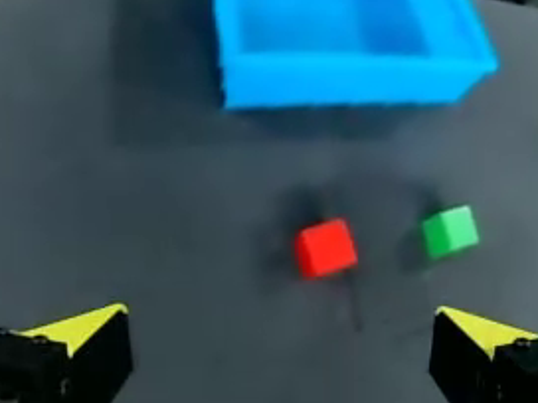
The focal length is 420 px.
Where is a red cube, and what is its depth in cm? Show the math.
Pixel: (327, 249)
Opposite edges: (298, 256), (353, 241)
Apparent span = √((353 − 298)² + (256 − 241)²) = 57 px
Actual span ≈ 3.8 cm
Depth = focal length × actual span ÷ apparent span = 420 × 3.8 ÷ 57 = 28.0 cm
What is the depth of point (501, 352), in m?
0.062
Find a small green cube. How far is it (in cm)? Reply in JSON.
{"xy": [449, 230], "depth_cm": 29.4}
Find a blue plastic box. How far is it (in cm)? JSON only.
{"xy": [335, 12], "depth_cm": 38.7}
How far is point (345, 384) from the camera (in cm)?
26.1
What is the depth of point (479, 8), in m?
0.458
